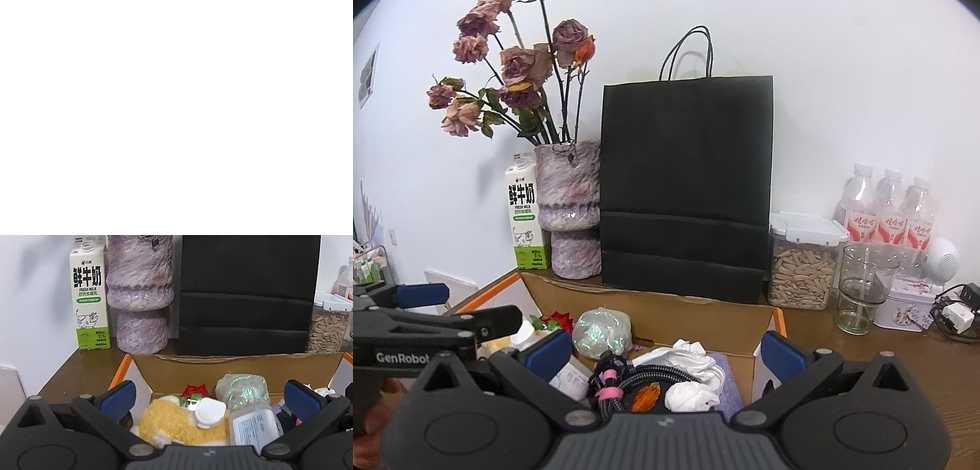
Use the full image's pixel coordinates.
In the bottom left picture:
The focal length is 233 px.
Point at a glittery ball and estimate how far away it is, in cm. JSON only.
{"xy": [242, 390], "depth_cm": 26.5}
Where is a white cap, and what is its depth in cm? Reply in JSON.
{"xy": [209, 412], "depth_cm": 20.4}
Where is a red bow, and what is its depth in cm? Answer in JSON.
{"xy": [194, 390], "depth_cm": 28.0}
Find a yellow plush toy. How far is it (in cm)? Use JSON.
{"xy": [175, 425], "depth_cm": 20.8}
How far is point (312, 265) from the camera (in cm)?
39.4
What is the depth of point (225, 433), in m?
0.196
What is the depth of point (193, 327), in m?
0.432
